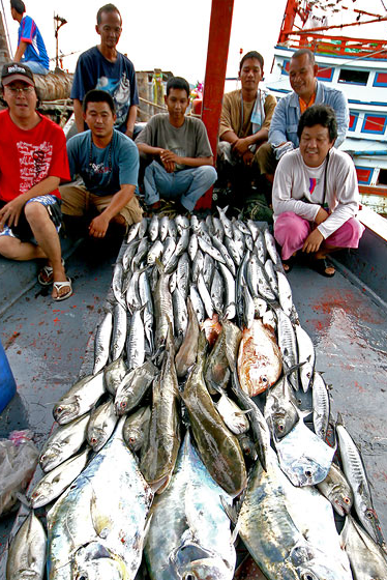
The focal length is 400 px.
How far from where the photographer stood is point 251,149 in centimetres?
673

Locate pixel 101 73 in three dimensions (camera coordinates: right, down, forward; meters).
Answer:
(-1.18, -2.70, 5.60)

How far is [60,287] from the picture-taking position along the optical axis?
156 inches

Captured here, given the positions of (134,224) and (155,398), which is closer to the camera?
(155,398)

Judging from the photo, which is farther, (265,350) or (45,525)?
(265,350)

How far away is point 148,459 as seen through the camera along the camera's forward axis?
75.3 inches

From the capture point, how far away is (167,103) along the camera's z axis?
5522 millimetres

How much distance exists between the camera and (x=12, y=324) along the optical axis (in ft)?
11.6

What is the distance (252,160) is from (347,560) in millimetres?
5852

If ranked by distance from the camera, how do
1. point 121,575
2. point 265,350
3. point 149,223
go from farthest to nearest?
point 149,223
point 265,350
point 121,575

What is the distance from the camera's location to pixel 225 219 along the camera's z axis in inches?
213

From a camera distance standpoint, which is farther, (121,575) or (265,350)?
(265,350)

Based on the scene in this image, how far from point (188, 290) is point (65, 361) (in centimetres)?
133

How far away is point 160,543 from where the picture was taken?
4.87 ft

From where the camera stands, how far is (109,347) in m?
2.95

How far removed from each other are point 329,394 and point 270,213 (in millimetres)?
3666

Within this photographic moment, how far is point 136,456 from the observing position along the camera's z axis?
77.7 inches

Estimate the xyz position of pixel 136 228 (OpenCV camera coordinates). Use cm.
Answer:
(-68, -69, 487)

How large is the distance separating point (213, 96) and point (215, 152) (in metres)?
0.66

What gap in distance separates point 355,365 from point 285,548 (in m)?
1.98

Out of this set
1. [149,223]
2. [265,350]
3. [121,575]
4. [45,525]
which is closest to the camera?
[121,575]

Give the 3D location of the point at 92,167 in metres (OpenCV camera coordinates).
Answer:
(-1.15, -1.34, 4.77)

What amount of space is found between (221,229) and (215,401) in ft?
10.0
